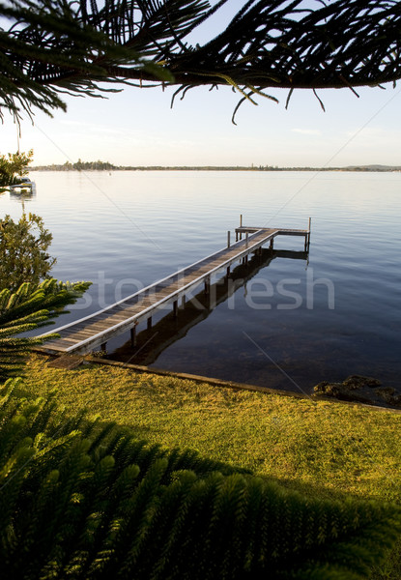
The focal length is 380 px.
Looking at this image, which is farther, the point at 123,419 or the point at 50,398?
the point at 123,419

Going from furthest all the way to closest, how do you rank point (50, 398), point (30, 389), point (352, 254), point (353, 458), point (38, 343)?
point (352, 254) → point (30, 389) → point (353, 458) → point (38, 343) → point (50, 398)

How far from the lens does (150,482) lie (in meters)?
1.12

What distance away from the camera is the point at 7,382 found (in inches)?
102

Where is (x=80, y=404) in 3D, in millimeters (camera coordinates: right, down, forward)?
(-2377, 2271, 7621)

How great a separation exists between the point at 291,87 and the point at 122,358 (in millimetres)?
13333

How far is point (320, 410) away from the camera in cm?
804

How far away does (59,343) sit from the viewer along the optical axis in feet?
36.5

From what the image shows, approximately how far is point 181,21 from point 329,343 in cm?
1607

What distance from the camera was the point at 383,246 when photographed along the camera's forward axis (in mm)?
37625

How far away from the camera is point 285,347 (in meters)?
15.9

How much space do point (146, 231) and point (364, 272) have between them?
86.3 ft

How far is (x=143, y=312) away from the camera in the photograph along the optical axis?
47.0ft

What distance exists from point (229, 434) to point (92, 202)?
3115 inches

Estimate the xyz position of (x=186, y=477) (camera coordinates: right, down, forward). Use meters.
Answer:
(-0.04, 0.53, 1.08)

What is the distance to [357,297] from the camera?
76.5ft

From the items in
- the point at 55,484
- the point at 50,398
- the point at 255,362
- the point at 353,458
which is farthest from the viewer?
the point at 255,362

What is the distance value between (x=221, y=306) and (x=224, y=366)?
755 cm

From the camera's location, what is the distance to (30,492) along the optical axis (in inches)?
55.3

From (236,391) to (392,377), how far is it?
7.38m

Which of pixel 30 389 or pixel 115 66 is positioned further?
pixel 30 389

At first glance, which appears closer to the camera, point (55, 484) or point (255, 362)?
point (55, 484)

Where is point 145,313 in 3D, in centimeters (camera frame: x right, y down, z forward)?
(-207, 89, 1442)
